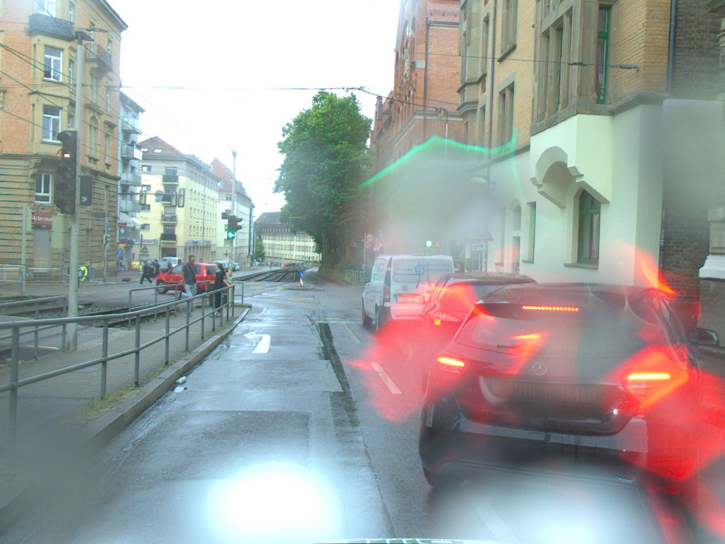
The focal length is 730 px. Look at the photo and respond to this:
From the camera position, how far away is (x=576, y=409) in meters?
4.32

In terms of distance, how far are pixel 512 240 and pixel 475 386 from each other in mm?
20810

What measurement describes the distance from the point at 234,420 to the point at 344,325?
40.2 feet

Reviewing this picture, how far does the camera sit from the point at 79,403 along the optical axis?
7.82 metres

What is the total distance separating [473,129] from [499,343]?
2734 centimetres

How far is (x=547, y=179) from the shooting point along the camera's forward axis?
19168 mm

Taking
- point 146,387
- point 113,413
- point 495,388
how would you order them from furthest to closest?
point 146,387
point 113,413
point 495,388

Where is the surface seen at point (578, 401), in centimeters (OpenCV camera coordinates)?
(126, 72, 426)

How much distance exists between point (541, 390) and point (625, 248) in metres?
12.2

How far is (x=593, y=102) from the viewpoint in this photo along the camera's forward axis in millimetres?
16225

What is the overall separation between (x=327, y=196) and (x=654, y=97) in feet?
201

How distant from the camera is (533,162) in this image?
19.5m

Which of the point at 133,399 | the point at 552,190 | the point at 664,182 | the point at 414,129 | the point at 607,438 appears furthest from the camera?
the point at 414,129

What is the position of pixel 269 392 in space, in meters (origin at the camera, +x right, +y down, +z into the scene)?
(-1.15, 1.42, 9.09)

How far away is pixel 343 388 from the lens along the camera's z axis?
30.7 feet

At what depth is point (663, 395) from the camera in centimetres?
415

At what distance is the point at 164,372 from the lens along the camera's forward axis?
33.1 ft

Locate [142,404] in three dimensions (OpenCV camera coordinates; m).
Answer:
(-2.25, 1.29, 7.50)

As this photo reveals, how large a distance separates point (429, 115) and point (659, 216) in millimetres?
39019

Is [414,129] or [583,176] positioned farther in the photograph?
[414,129]

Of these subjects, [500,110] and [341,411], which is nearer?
[341,411]

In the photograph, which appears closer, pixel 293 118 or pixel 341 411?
pixel 341 411

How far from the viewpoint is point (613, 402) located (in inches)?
167
